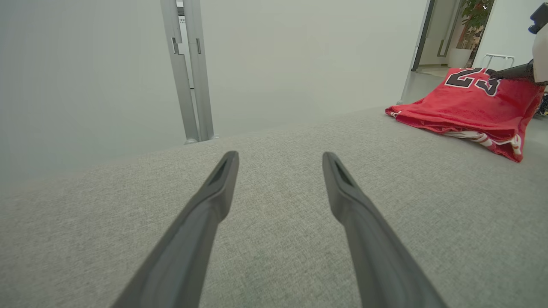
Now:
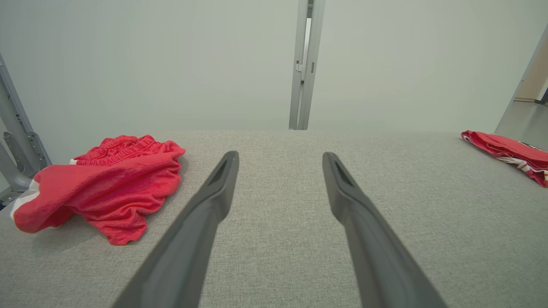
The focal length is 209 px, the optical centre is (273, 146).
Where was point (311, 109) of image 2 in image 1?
[212, 106]
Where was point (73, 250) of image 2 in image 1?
out of view
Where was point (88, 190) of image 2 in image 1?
out of view
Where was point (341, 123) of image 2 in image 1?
[255, 119]
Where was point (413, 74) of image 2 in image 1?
[322, 50]
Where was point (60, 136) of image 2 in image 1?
out of view
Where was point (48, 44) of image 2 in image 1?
out of view
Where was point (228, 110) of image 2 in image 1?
[74, 128]
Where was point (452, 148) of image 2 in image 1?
[394, 130]
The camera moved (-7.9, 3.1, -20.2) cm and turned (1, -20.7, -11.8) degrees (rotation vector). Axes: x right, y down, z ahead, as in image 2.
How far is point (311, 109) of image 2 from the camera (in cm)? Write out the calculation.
In image 1: (212, 106)
Lens distortion: small
With the camera's turn undone = (212, 106) rotated by (-1, 20.7, 11.8) degrees = (297, 107)
Shift in x = 297 − 311 = -14 px
Pixels from centre = 297 − 273 = 24 px
Depth = (focal length × move right − pixels from centre × move ahead) ÷ shift = (209 × (-7.9) − 24 × (-20.2)) ÷ (-14) = (-1651.1 − (-484.8)) ÷ (-14) = -1166.3 ÷ (-14) = 83.3 cm
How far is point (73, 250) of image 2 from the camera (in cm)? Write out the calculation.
In image 1: out of view, so can't triangulate
Depth by eye ≈ 21.4 cm
